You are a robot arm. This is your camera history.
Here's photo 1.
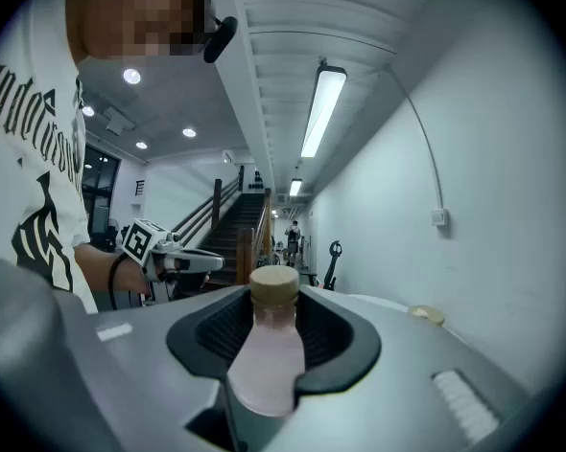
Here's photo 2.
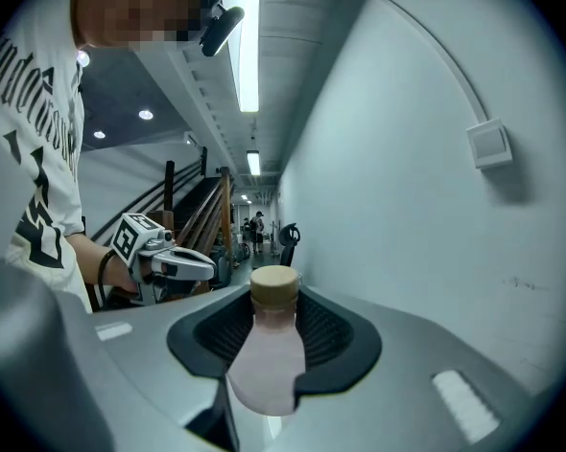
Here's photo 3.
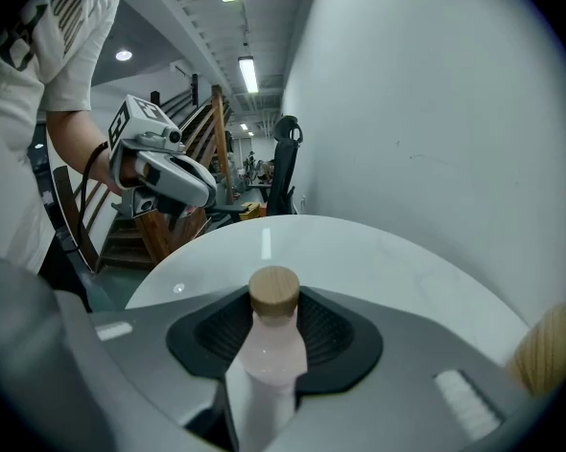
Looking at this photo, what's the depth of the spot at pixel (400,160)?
0.33 m.
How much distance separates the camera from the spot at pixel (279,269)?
0.10 m.
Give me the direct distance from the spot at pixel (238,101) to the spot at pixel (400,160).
3.96 m.
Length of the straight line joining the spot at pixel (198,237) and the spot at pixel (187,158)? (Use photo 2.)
3.38 m.
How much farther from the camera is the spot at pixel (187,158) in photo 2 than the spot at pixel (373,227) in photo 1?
2.32 m.
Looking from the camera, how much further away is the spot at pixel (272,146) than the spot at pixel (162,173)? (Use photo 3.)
3.42 m.
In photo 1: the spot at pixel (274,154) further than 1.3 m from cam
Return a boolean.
True
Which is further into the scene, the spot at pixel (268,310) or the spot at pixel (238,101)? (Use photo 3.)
The spot at pixel (238,101).
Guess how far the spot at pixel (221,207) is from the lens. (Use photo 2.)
2.82 m.
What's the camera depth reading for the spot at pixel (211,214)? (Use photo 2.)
2.19 m.
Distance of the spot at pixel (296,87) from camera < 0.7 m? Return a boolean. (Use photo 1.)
False
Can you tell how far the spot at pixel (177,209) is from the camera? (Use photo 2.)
2.94 m.
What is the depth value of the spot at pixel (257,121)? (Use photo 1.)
1.28 m.
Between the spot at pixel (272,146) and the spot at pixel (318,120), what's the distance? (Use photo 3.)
3.00 m.
